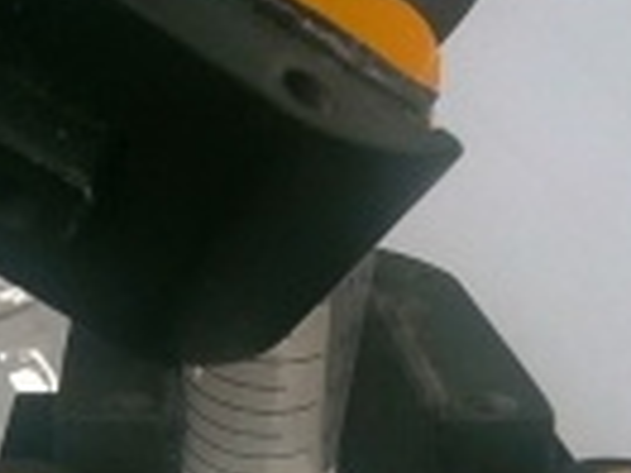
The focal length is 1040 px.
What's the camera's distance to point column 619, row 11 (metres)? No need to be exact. 0.34m
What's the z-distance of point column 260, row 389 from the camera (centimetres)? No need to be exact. 9cm
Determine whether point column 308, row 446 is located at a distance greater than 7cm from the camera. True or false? True
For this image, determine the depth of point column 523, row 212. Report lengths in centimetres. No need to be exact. 27cm
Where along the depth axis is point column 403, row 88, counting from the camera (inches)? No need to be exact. 3in
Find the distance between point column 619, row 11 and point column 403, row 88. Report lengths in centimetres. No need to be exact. 28cm
